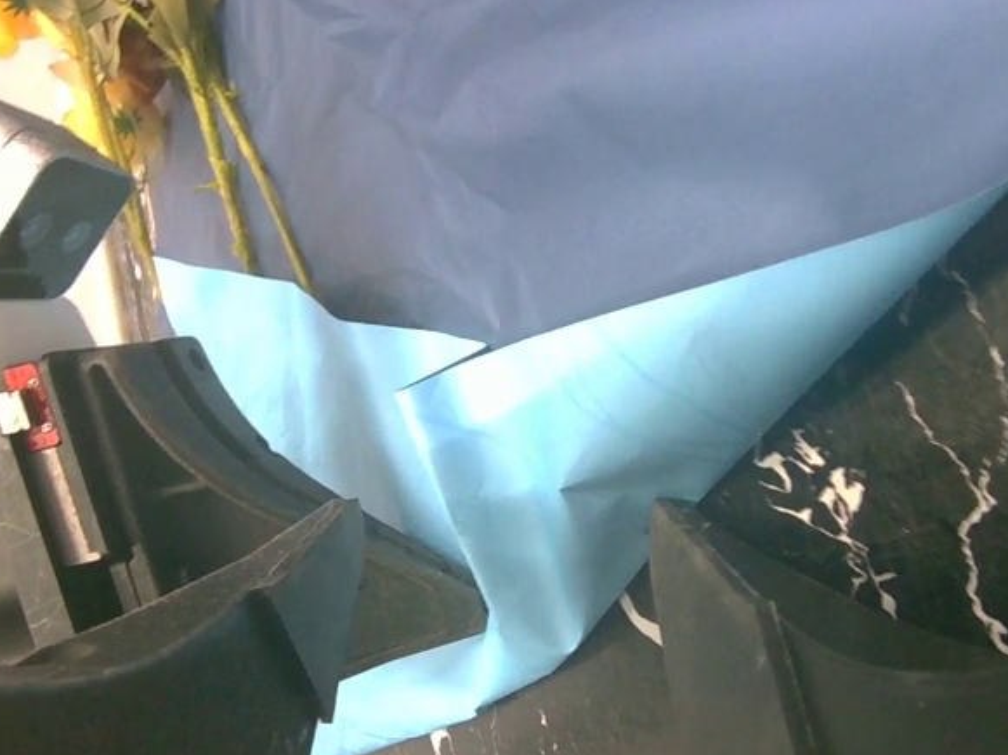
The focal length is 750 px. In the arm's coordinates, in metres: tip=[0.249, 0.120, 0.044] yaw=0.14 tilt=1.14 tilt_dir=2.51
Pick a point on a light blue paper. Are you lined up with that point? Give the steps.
Light blue paper: at (516, 457)
Where the gripper would land, going straight down: (563, 489)
Error right in the image: about -0.019 m
Error up in the image: about 0.004 m
Image right, in the arm's axes = (cos(yaw), sin(yaw)) = (cos(0.14), sin(0.14)) = (0.990, 0.140)
Image up, in the arm's axes = (-sin(yaw), cos(yaw)) = (-0.140, 0.990)
Move = error right * image right + error up * image up = -0.019 * (0.990, 0.140) + 0.004 * (-0.140, 0.990) = (-0.019, 0.001) m
Target = tip + move = (0.249, 0.120) + (-0.019, 0.001) = (0.230, 0.121) m
Distance to move = sqrt((-0.019)^2 + 0.001^2) = 0.019 m
Lined up (within 0.02 m)? 0.019 < 0.02, so yes
